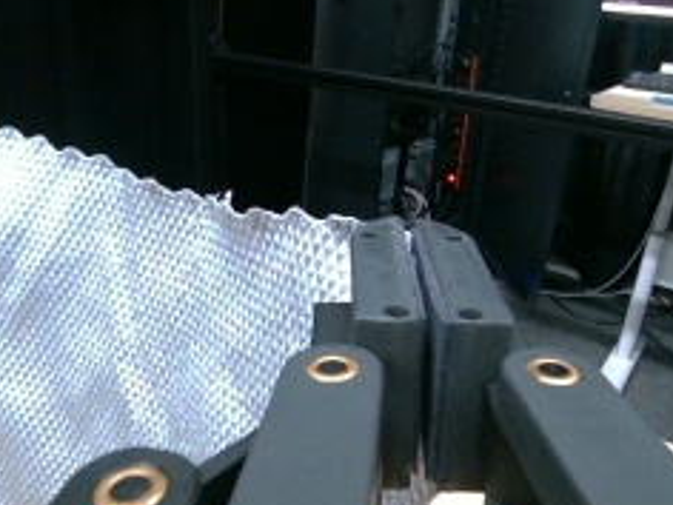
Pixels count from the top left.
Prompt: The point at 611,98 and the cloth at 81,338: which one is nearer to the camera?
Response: cloth at 81,338

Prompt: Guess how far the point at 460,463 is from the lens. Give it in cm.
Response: 8.2

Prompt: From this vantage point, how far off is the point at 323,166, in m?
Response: 1.613

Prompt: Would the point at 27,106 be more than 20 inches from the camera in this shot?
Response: yes

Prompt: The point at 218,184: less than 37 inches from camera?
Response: no

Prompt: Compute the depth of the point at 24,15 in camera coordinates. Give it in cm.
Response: 120.4

